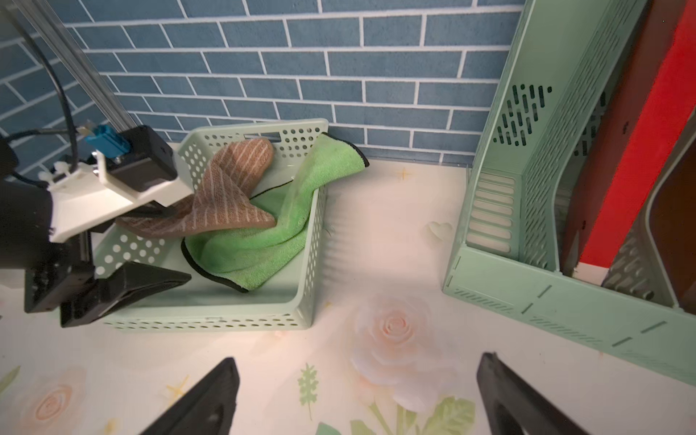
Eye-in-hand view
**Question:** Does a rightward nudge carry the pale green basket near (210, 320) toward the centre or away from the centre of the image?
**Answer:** Toward the centre.

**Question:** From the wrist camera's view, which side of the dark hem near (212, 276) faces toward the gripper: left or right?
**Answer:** Right.

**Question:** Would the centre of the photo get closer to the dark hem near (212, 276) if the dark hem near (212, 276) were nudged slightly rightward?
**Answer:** Yes.

